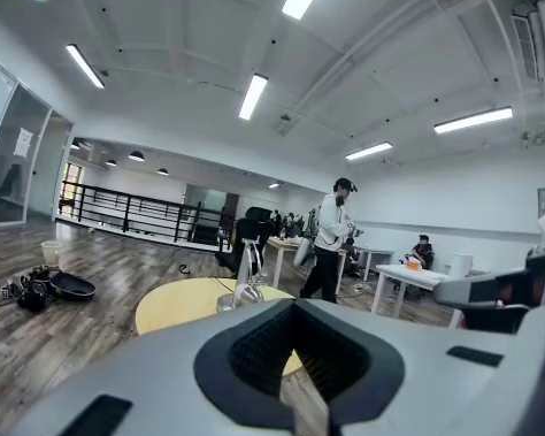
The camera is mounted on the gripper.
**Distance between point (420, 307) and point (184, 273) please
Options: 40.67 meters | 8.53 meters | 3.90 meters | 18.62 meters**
3.90 meters

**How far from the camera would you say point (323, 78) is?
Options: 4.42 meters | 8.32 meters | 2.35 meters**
2.35 meters

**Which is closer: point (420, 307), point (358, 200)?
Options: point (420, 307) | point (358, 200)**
point (420, 307)

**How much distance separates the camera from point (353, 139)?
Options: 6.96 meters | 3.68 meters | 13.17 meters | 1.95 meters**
3.68 meters

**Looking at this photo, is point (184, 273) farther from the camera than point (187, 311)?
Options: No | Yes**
Yes

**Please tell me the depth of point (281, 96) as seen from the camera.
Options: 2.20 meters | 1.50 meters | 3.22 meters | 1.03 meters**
3.22 meters

